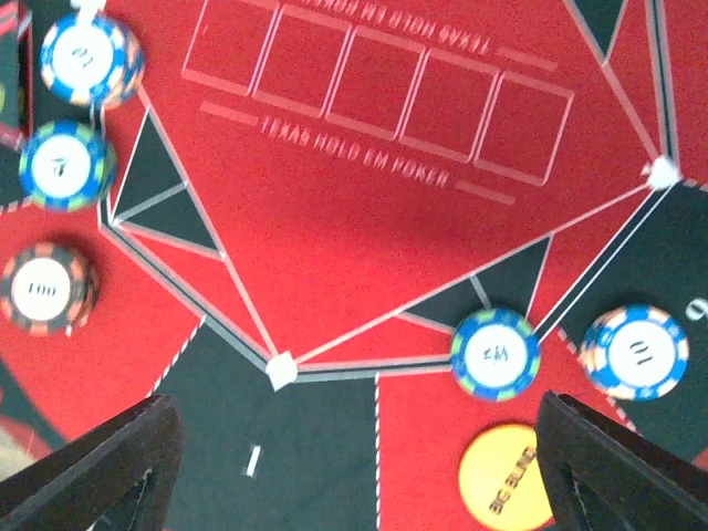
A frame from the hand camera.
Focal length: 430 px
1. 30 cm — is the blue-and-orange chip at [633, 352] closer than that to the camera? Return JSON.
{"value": true}
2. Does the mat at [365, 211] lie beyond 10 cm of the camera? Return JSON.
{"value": true}
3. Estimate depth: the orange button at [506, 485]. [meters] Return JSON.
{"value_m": 0.198}
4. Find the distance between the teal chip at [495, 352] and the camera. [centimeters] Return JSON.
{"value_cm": 19.4}
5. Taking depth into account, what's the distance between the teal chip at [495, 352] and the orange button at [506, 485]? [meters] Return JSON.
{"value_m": 0.063}
